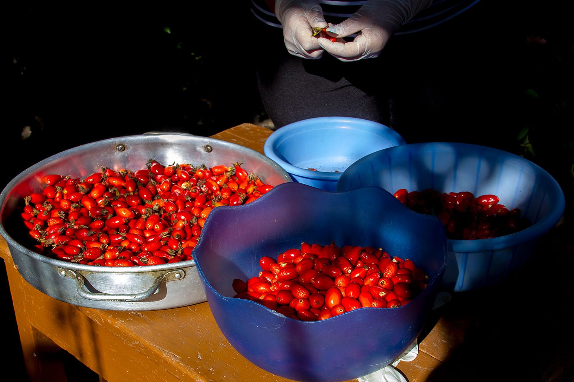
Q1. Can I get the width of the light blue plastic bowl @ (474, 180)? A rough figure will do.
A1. About 25 cm

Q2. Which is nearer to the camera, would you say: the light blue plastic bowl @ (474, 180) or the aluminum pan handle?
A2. The aluminum pan handle

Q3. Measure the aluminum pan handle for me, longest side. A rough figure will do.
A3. About 14 cm

